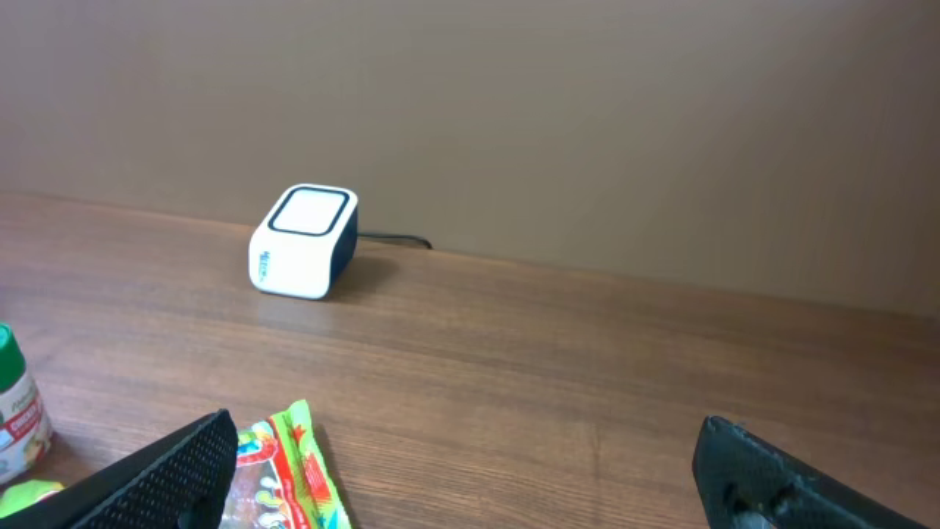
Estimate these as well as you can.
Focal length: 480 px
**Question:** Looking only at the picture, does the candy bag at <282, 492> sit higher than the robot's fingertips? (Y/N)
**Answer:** N.

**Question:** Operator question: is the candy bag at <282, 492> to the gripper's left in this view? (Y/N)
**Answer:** Y.

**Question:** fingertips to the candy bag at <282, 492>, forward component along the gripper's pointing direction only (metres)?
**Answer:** 0.110 m.

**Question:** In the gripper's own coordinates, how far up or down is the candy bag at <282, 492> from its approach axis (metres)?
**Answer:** 0.150 m down.

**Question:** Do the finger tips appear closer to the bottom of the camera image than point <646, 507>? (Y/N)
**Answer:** N.

